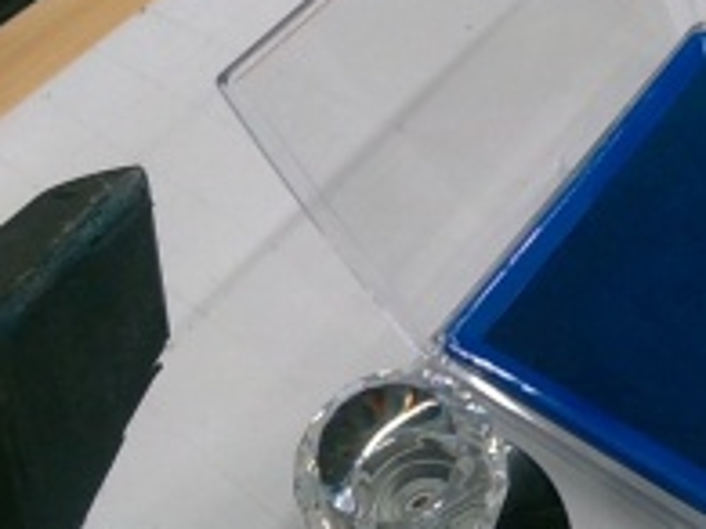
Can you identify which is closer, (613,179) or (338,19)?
(338,19)

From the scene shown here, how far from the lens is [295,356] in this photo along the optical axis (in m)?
0.224

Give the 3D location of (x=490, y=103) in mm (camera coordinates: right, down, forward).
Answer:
(37, -43, 210)

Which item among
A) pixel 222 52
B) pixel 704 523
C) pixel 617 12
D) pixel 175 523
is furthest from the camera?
pixel 222 52

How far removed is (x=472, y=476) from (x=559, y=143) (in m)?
0.138

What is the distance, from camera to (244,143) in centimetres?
28.3

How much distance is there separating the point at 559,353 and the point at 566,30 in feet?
0.313

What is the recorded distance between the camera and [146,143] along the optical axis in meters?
0.297

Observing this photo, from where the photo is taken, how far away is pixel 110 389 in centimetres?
9.2

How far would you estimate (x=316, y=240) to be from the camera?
9.72 inches

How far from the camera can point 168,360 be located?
0.235 meters

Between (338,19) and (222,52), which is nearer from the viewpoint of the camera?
(338,19)

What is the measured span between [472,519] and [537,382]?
66 mm

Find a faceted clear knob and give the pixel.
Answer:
(403, 480)

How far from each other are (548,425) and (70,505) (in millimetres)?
123

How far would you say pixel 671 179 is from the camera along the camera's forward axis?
20.6cm

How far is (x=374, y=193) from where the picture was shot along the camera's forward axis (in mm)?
190

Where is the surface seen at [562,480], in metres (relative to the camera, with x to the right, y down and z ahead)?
(0.050, 0.051, 0.183)
